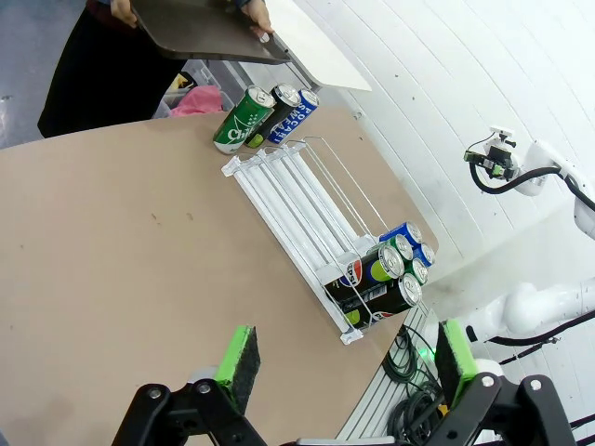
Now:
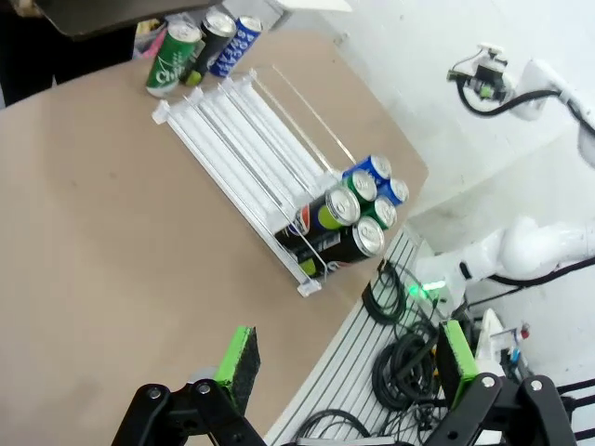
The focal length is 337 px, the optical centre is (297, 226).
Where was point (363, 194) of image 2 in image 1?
[404, 254]
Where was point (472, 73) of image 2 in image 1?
[485, 153]
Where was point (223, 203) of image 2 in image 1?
[280, 255]
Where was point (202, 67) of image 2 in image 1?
[265, 131]
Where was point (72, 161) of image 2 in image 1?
[151, 194]
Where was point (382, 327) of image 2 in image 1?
[396, 385]
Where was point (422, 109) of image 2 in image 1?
[428, 187]
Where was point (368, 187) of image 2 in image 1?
[407, 248]
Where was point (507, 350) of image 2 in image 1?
hidden
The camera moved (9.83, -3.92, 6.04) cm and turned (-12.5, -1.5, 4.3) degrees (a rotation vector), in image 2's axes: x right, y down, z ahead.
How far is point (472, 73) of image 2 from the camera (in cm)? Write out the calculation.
Same point in image 1: (485, 153)
Lens distortion: too large to triangulate
Estimated depth ≈ 66.9 cm
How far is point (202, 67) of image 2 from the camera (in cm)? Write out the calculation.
Same point in image 1: (265, 131)
Lens distortion: too large to triangulate
Estimated depth ≈ 51.0 cm
